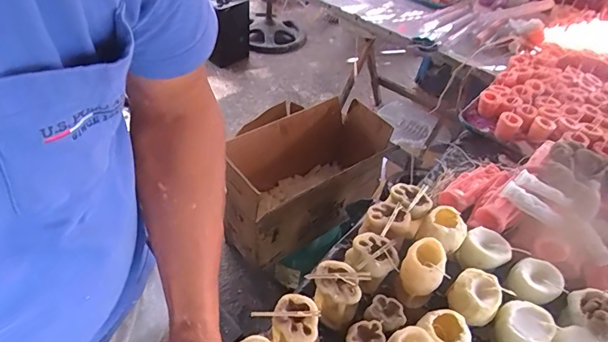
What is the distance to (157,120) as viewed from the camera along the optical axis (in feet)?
1.300

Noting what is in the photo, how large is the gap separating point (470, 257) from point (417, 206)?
0.409ft

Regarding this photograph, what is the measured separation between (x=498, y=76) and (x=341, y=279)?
814 millimetres

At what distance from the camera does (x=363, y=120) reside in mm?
1179

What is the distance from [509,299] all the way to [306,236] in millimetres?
606

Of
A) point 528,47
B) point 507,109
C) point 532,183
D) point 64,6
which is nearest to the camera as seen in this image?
point 64,6

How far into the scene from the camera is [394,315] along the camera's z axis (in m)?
0.584

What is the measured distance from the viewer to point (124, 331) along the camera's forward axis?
0.477m

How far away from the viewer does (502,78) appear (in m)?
1.098

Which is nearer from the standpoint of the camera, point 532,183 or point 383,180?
point 532,183

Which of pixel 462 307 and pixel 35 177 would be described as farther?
pixel 462 307

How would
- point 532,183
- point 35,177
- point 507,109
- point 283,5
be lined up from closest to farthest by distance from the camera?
point 35,177
point 532,183
point 507,109
point 283,5

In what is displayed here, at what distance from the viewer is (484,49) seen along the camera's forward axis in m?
1.260

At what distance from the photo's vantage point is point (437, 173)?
0.866 m

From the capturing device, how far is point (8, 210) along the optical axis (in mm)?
221

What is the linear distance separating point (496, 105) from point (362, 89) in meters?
1.026

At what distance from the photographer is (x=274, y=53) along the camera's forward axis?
7.332 feet

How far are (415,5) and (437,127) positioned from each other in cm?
50.4

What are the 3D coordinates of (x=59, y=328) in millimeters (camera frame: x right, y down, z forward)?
(-173, 111, 296)

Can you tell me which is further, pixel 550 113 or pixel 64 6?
pixel 550 113

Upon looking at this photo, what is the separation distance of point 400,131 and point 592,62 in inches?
33.90

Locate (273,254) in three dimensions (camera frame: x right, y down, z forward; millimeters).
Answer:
(-80, 219, 1095)

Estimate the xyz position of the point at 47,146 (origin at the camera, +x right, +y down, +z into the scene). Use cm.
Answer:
(-13.2, -1.2, 21.5)
